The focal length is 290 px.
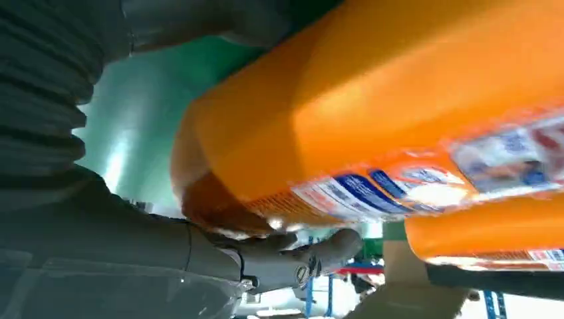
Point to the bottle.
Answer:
(372, 112)

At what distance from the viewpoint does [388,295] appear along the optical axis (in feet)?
2.426
